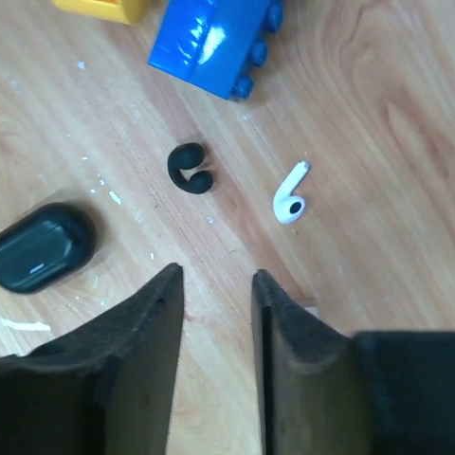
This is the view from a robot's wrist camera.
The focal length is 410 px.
Q1. Would the gripper have to move left or right to meet the black hook-shaped earbud at <185, 158>?
A1. left

Q2. Based on this wrist cam shot, is the white earbud at <288, 204> left of where the TCP is now?
A2. no

Q3. How far forward is the black hook-shaped earbud at <185, 158>, measured from the fingertips along where the gripper points in inches? A rough figure will do. Just the number.
A3. 3

